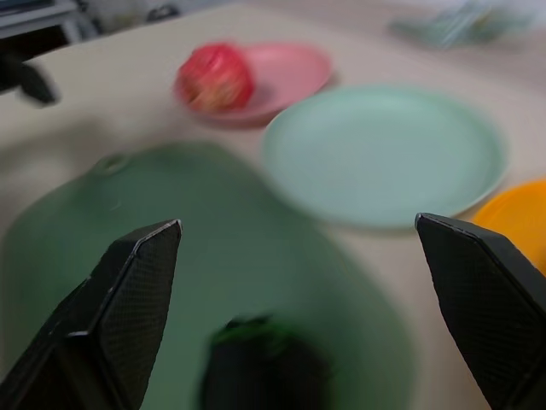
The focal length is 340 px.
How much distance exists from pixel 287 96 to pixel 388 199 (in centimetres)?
19.4

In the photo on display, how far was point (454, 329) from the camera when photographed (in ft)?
0.265

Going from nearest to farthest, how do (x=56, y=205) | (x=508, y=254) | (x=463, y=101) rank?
(x=508, y=254)
(x=56, y=205)
(x=463, y=101)

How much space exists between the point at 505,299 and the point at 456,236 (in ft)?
0.063

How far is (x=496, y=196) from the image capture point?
0.219m

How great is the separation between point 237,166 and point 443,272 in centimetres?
23.9

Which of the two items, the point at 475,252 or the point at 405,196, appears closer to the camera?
the point at 475,252

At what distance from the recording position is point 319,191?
0.877ft

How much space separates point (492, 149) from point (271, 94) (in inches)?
9.30

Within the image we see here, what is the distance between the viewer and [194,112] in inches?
13.93

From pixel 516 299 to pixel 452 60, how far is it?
452mm

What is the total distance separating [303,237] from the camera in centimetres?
24.0

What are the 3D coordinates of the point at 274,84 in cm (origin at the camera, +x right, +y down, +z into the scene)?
(0.5, -14.5, 41.1)

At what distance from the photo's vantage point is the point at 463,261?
0.077 m

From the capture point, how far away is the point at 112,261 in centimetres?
6.8

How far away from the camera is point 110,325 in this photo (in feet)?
0.190

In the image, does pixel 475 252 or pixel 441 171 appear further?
pixel 441 171

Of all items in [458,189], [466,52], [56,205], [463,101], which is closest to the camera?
[458,189]

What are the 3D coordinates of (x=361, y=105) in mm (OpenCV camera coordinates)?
(93, -100, 343)

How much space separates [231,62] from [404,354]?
28.9 centimetres

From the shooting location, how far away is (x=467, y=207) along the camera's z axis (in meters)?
0.219

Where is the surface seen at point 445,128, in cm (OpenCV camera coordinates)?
(15.6, -6.7, 29.8)

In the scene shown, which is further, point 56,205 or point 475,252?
point 56,205
